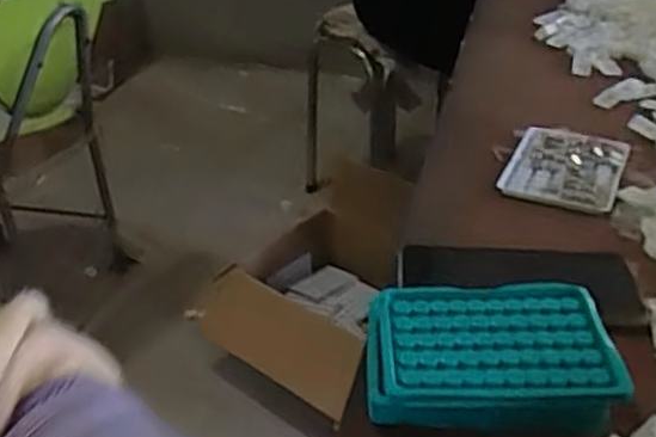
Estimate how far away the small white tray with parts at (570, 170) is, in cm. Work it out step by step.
Edges: (509, 157), (620, 181)
True size ≈ 10.4 cm
Apparent size = sqrt((620 - 509)^2 + (181 - 157)^2) = 114 px
Focal length ≈ 790 px
Depth = focal length * true size / apparent size = 790 * 10.4 / 114 = 72.1 cm
